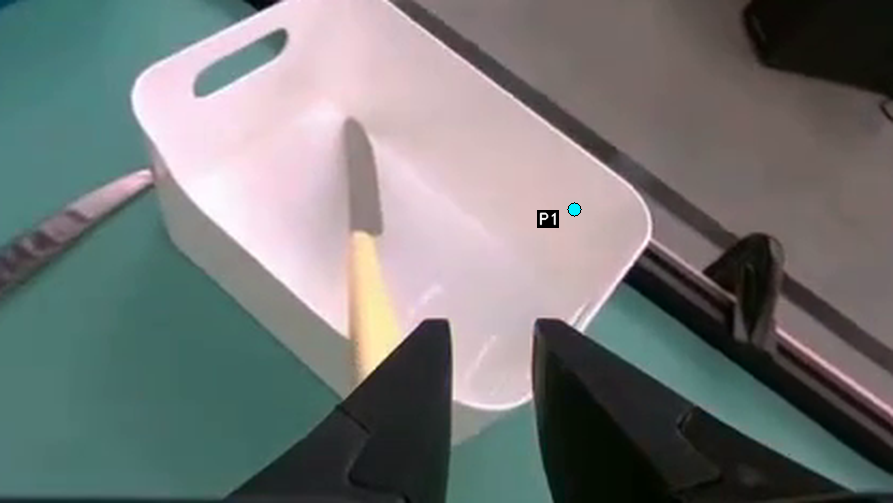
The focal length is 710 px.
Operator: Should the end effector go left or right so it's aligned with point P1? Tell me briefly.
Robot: For point P1, it's right.
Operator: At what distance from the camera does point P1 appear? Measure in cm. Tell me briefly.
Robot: I'd say 33.3 centimetres.
